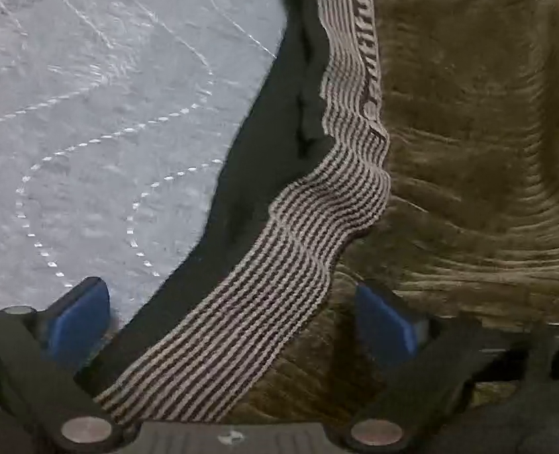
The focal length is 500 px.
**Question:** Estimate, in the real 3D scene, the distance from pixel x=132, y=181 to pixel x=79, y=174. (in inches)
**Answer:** ~1.0 in

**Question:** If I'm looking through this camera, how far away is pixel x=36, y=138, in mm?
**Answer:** ~212 mm

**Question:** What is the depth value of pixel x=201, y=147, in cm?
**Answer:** ~22.6 cm

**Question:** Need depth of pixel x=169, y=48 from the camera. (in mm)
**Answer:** ~247 mm

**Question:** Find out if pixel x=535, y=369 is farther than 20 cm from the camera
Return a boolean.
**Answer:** false

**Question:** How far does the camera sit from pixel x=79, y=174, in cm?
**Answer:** ~21.0 cm

